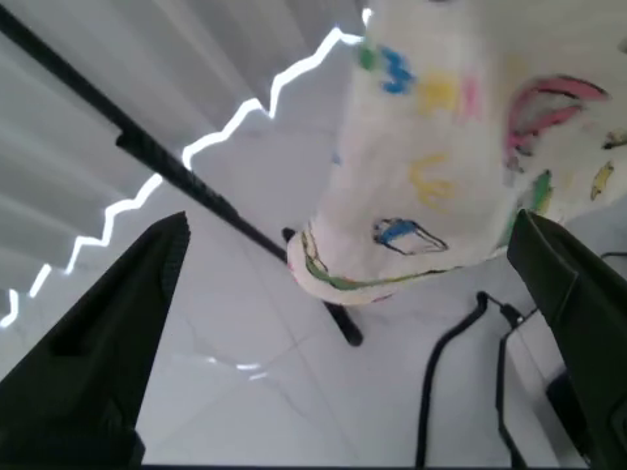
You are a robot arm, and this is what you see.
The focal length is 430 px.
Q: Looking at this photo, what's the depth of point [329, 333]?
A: 1164 millimeters
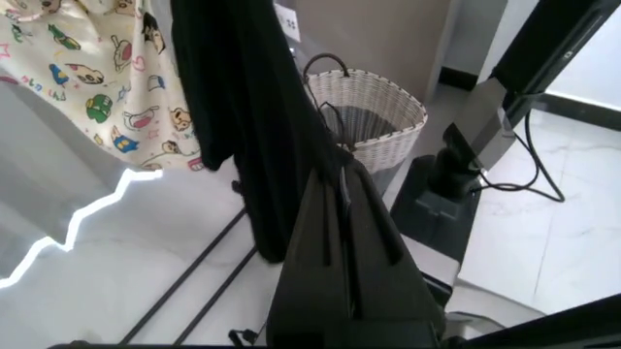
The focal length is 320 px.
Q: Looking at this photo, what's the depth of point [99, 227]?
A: 1224 millimeters
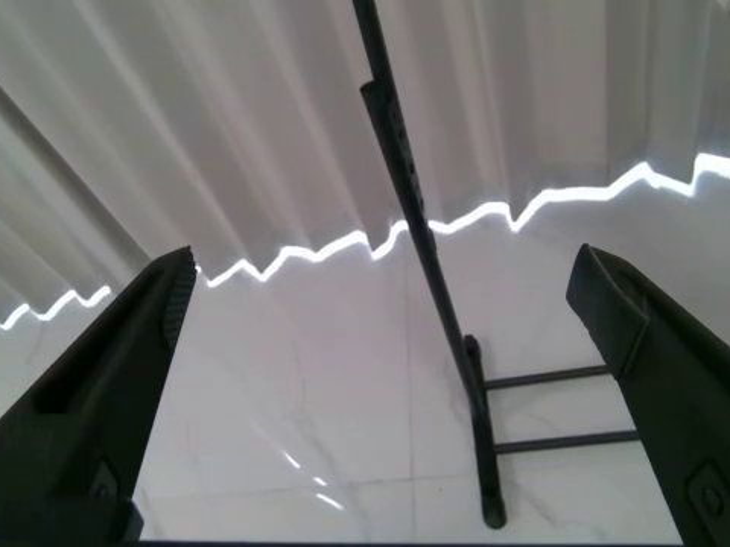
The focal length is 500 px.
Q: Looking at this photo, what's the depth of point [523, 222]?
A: 1356 millimeters
